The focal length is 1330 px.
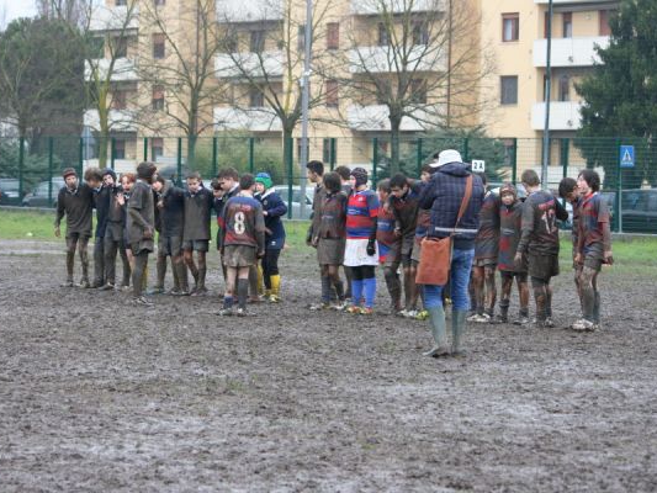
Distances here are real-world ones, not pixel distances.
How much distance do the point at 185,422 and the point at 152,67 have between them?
45655 millimetres

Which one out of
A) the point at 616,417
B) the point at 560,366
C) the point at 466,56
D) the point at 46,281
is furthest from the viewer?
the point at 466,56

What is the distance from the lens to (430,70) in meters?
51.7

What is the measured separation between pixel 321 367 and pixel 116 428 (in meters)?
3.16

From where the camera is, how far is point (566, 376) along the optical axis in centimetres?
1108

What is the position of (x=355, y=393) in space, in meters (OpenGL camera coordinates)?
(0.20, -1.11, -10.03)

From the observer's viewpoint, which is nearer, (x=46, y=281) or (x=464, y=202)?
(x=464, y=202)

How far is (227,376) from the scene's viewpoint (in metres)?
10.9

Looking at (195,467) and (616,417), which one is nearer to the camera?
(195,467)

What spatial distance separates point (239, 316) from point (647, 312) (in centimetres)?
525

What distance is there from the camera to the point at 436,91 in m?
56.1

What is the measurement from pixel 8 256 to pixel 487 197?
1269 cm

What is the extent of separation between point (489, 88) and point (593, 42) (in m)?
7.73

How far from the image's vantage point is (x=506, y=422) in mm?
8911

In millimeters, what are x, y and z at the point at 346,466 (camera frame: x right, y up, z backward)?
(104, -1233, -7449)

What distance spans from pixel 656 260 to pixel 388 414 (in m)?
19.7

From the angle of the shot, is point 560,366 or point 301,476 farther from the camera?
point 560,366

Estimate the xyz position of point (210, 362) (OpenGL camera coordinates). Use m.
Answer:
(-1.04, -1.02, -11.65)

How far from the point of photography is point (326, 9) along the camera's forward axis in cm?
5278

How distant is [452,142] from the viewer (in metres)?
38.4

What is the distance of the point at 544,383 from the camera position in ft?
34.9

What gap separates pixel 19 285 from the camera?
1956cm

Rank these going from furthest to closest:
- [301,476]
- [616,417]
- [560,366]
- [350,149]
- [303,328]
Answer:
[350,149] → [303,328] → [560,366] → [616,417] → [301,476]
